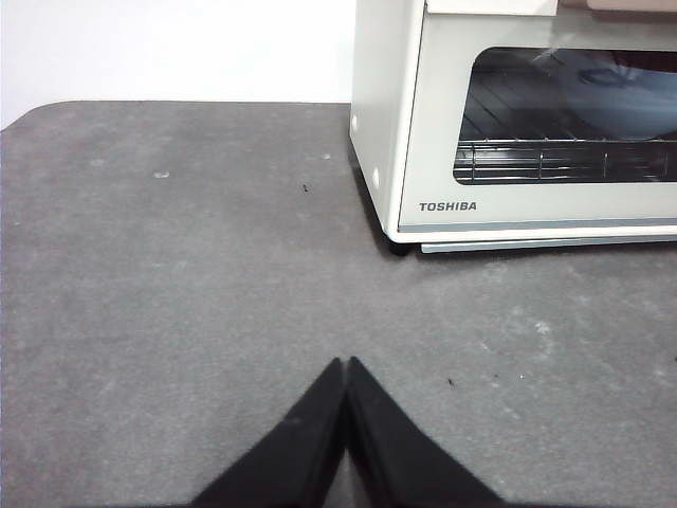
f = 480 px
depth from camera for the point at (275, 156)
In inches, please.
about 21.2 in
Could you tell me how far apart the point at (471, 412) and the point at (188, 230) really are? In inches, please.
about 10.4 in
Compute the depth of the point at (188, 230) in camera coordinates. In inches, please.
about 15.7 in
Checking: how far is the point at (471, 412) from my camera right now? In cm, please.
about 26.0 cm
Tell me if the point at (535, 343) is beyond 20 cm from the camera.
yes
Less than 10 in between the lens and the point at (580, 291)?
no
